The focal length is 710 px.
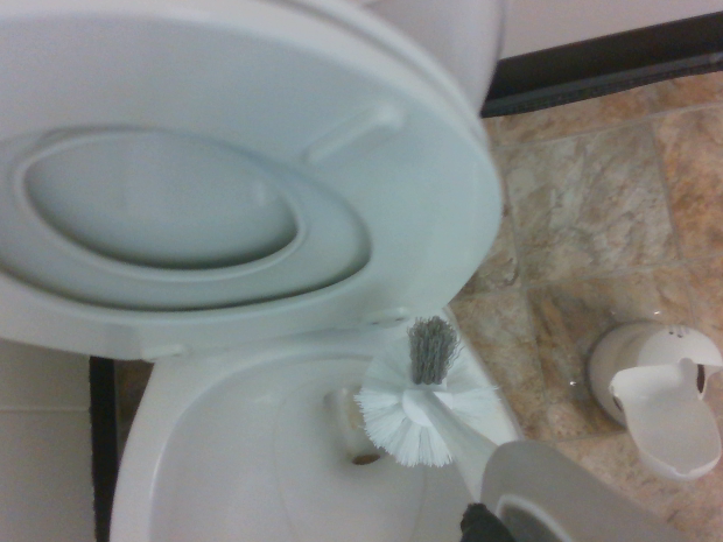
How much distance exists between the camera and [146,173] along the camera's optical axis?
372 mm

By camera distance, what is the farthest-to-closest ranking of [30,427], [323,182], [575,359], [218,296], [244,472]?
1. [575,359]
2. [30,427]
3. [244,472]
4. [218,296]
5. [323,182]

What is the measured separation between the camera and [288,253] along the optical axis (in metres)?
0.447

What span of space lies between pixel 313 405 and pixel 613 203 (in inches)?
18.89

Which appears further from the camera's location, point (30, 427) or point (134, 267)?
point (30, 427)

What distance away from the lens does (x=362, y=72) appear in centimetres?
28.0

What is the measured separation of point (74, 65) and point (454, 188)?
0.191 m

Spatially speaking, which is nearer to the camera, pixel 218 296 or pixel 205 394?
pixel 218 296

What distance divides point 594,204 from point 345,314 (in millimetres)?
535

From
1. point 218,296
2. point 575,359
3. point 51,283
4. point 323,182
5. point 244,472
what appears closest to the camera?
point 323,182

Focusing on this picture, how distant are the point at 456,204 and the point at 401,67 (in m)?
0.116

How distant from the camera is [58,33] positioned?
0.820 ft

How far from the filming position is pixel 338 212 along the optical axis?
40.3cm

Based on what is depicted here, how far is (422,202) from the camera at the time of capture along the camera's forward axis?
38.3cm

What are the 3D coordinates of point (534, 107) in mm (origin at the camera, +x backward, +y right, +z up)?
(-979, 240, 226)

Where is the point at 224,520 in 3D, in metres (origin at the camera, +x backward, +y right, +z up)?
(-0.696, -0.133, -0.243)

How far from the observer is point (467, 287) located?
3.155ft

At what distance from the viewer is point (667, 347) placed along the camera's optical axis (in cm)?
73.2

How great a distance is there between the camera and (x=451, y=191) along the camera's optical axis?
0.374 metres

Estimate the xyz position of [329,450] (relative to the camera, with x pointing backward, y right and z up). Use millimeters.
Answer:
(-816, -37, -206)

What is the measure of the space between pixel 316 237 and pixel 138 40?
0.194 m

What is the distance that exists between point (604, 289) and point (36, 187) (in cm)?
74.3

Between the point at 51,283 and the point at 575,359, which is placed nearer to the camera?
the point at 51,283
